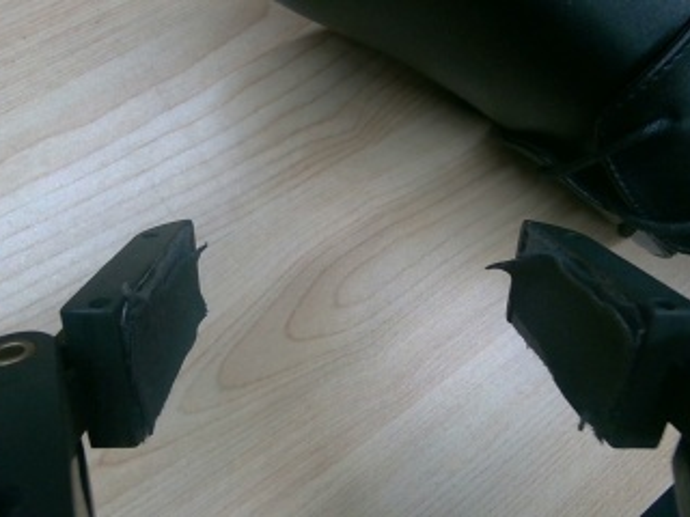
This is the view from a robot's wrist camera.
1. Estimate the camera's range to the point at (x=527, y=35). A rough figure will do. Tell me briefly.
Its depth is about 0.13 m.
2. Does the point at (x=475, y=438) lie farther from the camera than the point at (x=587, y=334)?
yes
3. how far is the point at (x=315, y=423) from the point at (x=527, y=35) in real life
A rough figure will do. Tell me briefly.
approx 0.14 m
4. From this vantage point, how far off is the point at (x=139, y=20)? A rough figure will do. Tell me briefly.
It's about 0.19 m away.
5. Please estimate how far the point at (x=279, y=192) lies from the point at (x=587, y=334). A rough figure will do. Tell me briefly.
Just about 0.13 m.
